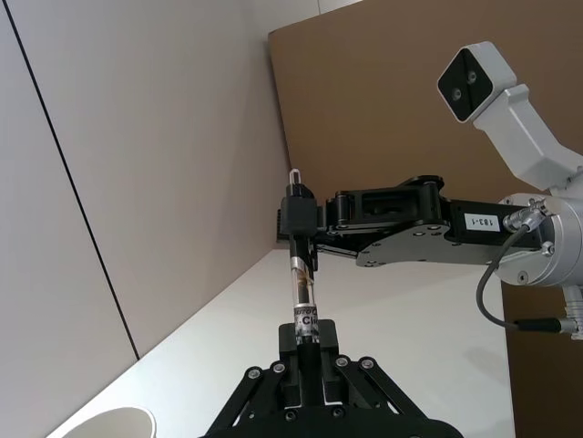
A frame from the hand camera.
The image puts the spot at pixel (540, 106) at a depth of 641 mm.
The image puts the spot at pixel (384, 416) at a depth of 114 mm.
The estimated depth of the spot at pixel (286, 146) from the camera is 969 mm.
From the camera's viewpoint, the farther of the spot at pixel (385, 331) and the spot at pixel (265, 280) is the spot at pixel (265, 280).
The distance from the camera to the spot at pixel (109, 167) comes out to 523 mm.
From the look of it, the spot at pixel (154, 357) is 558 mm from the camera.
